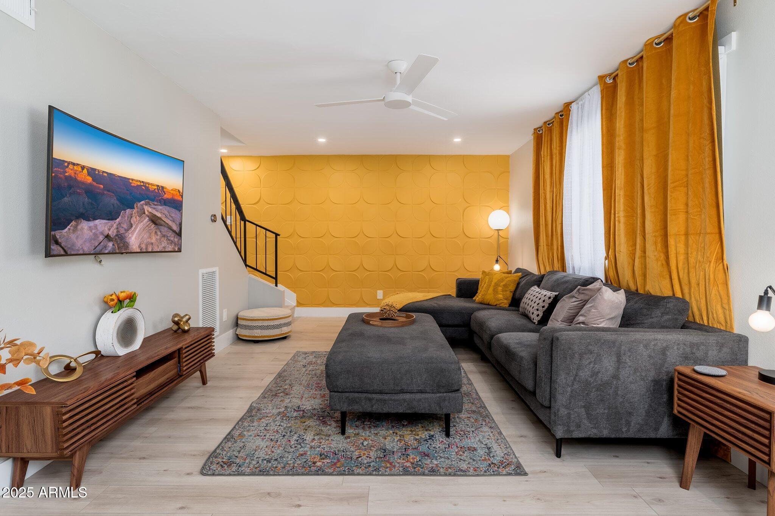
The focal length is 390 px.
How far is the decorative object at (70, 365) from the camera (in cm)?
207.9
